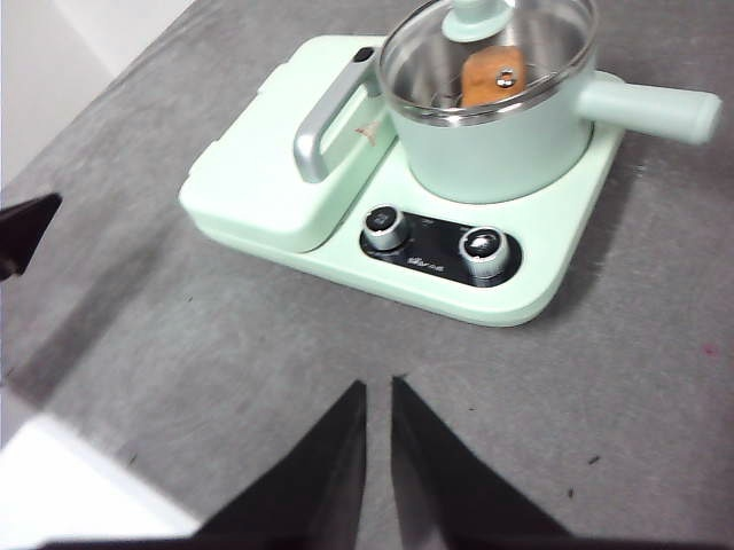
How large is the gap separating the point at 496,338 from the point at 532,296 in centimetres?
6.2

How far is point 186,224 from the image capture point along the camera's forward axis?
0.597 meters

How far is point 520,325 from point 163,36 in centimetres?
85.8

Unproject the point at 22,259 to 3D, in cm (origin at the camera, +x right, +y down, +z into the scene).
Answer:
(-31.2, -1.2, 45.8)

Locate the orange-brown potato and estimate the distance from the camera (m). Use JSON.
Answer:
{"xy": [493, 79], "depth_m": 0.354}

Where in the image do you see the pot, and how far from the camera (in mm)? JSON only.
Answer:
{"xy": [506, 138], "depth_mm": 349}

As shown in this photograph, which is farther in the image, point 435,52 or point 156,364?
point 156,364

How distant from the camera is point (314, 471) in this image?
0.266 feet

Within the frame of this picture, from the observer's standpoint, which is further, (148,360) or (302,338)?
(148,360)

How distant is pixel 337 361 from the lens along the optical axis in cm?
42.9

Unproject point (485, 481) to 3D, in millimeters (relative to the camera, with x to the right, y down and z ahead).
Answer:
(17, 32, 78)

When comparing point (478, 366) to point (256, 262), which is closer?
point (478, 366)

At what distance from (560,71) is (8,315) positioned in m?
0.633

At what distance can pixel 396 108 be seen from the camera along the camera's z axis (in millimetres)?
369

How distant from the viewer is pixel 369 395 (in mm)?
403

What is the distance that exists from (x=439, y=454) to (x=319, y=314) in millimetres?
383

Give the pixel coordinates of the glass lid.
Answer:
(539, 34)

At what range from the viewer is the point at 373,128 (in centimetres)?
45.5

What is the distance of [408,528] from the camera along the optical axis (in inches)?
3.92

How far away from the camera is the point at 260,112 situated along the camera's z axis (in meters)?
0.514
